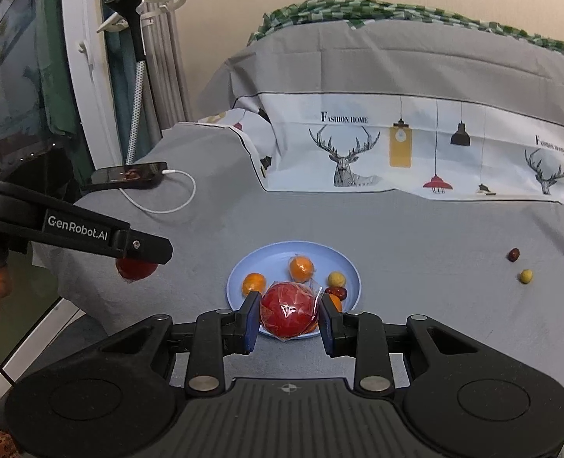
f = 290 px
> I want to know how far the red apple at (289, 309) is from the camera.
4.8 inches
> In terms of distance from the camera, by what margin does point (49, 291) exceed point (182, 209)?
17.6 inches
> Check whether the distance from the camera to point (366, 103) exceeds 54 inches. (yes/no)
No
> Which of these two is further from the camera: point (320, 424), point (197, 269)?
Point (197, 269)
